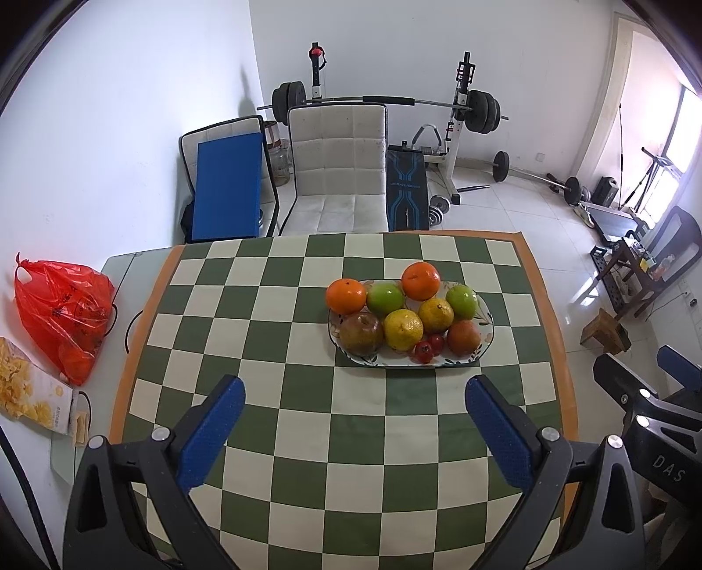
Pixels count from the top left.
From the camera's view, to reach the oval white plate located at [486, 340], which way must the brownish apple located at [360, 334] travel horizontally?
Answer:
right
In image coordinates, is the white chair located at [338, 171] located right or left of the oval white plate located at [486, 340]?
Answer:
left
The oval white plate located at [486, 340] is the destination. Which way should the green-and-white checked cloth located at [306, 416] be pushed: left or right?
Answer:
right
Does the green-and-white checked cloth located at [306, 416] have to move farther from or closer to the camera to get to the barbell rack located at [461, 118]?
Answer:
farther
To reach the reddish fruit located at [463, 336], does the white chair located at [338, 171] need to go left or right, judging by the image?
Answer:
right
